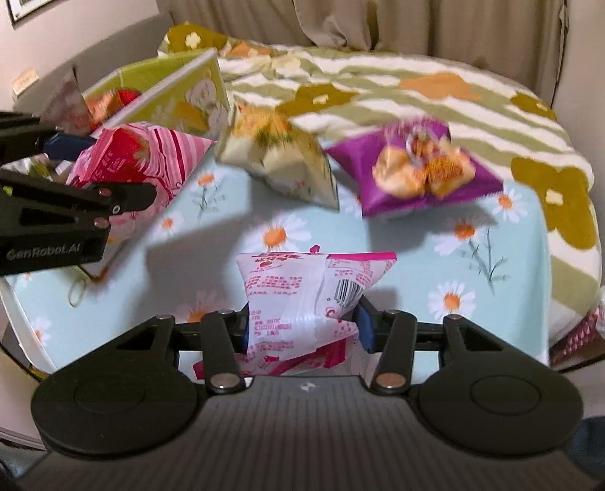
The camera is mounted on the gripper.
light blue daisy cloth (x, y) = (491, 246)
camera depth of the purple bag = 19.8 cm
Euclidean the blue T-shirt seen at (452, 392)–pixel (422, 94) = no blue T-shirt visible
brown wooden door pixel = brown wooden door not visible
